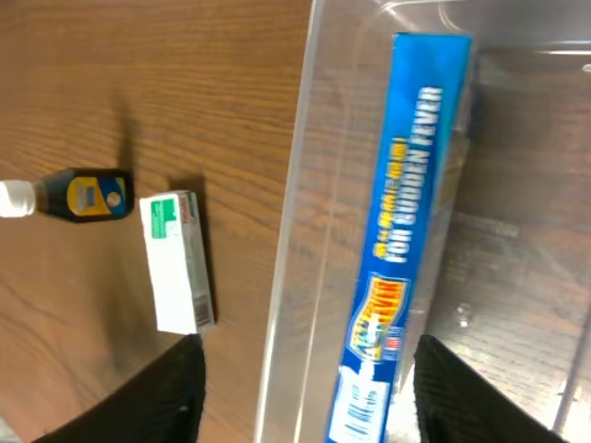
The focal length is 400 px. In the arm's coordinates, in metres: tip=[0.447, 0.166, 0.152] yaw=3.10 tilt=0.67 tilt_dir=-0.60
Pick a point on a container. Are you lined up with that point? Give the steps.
Container: pixel (552, 305)
Going straight down, the gripper lands at: (467, 259)
Gap right in the picture ≈ 0.043 m
Gap up in the picture ≈ -0.019 m
Picture right, in the arm's axes = (cos(yaw), sin(yaw)) = (cos(3.10), sin(3.10)) = (-0.999, 0.042)
Picture up, in the arm's axes = (-sin(yaw), cos(yaw)) = (-0.042, -0.999)
Move = gap right × picture right + gap up × picture up = 0.043 × (-0.999, 0.042) + (-0.019) × (-0.042, -0.999) = (-0.042, 0.021) m
New position = tip + move = (0.447, 0.166) + (-0.042, 0.021) = (0.405, 0.187) m
Length of the move = √((-0.042)² + 0.021²) = 0.047 m
Lined up (within 0.02 m)? 0.047 ≥ 0.02, so no
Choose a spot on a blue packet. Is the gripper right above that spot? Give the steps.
Blue packet: pixel (429, 55)
Going straight down, the gripper lands at: (467, 259)
Gap right in the picture ≈ 0.006 m (measured in the arm's xy plane; from this camera angle, the point appears left of the landing spot)
Gap up in the picture ≈ 0.086 m
Picture right, in the arm's axes = (cos(yaw), sin(yaw)) = (cos(3.10), sin(3.10)) = (-0.999, 0.042)
Picture up, in the arm's axes = (-sin(yaw), cos(yaw)) = (-0.042, -0.999)
Move = gap right × picture right + gap up × picture up = 0.006 × (-0.999, 0.042) + 0.086 × (-0.042, -0.999) = (-0.010, -0.086) m
New position = tip + move = (0.447, 0.166) + (-0.010, -0.086) = (0.437, 0.080) m
Length of the move = √((-0.010)² + (-0.086)²) = 0.087 m
Lined up (within 0.02 m)? 0.087 ≥ 0.02, so no
